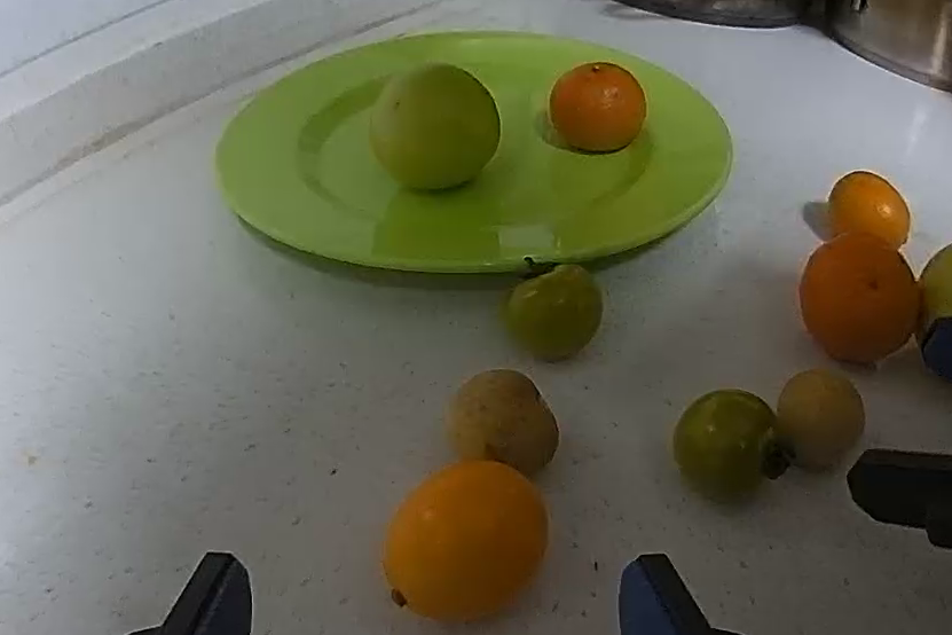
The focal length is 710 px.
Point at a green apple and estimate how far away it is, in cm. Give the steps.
Position in the image: (432, 131)
Edges: (369, 127), (500, 127)
Span in pixels = 500 - 369 = 131 px
Real span ≈ 5.0 cm
Distance from the camera = focal length × real span / span in pixels = 710 × 5.0 / 131 = 27.1 cm
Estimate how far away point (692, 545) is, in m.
0.167
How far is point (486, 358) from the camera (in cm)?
21.8
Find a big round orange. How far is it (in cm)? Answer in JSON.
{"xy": [858, 296], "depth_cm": 18.3}
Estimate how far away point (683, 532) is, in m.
0.169
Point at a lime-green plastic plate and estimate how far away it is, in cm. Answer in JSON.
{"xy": [299, 172], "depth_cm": 28.1}
